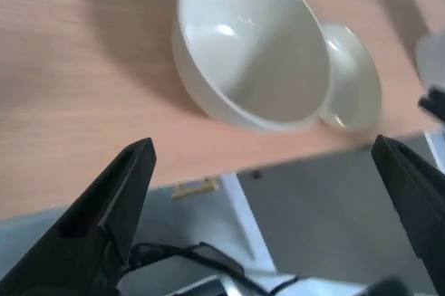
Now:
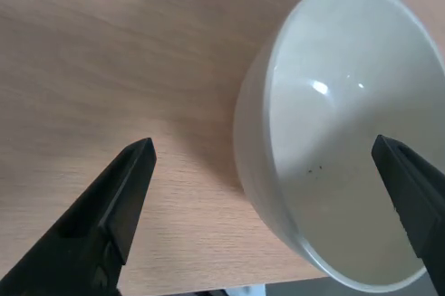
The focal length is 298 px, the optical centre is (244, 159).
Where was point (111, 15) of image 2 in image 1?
[75, 19]
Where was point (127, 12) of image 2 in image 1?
[84, 14]
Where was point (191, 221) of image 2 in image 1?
[169, 135]
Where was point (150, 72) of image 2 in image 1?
[112, 49]
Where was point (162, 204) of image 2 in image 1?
[147, 127]
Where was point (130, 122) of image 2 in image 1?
[110, 82]
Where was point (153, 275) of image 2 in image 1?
[156, 169]
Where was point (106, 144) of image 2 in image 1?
[100, 97]
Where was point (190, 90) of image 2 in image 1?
[142, 55]
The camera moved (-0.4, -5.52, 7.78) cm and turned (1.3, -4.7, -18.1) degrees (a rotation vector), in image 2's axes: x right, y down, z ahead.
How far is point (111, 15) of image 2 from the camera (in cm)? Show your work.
Match in image 1: (75, 19)
Lens distortion: small
With the camera's turn undone = (75, 19) rotated by (-1.3, 4.7, 18.1) degrees = (155, -8)
Shift in x = 155 - 111 = 44 px
Pixels from centre = 155 - 244 = -89 px
Depth = (focal length * move right - pixels from centre * move ahead) / shift = (298 * (-0.4) - (-89) * 7.78) / 44 = (-119.2 - (-692.42)) / 44 = 573.22 / 44 = 13.0 cm
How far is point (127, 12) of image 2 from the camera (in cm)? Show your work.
Match in image 1: (84, 14)
Lens distortion: small
With the camera's turn undone = (84, 14) rotated by (-1.3, 4.7, 18.1) degrees = (164, -10)
Shift in x = 164 - 127 = 37 px
Pixels from centre = 164 - 244 = -80 px
Depth = (focal length * move right - pixels from centre * move ahead) / shift = (298 * (-0.4) - (-80) * 7.78) / 37 = (-119.2 - (-622.4)) / 37 = 503.2 / 37 = 13.6 cm
